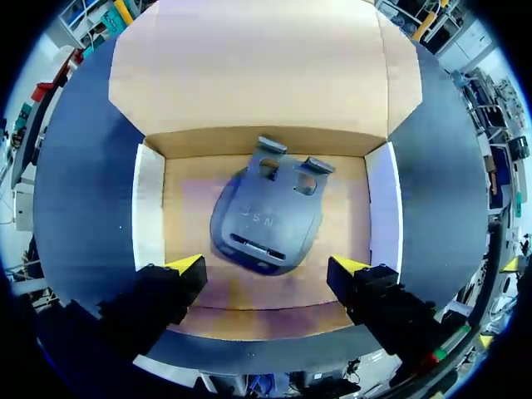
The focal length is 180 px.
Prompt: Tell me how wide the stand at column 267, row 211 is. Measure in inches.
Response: Around 2.9 inches across.

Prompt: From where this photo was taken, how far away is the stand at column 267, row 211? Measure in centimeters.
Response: I'd say 11.4 centimeters.

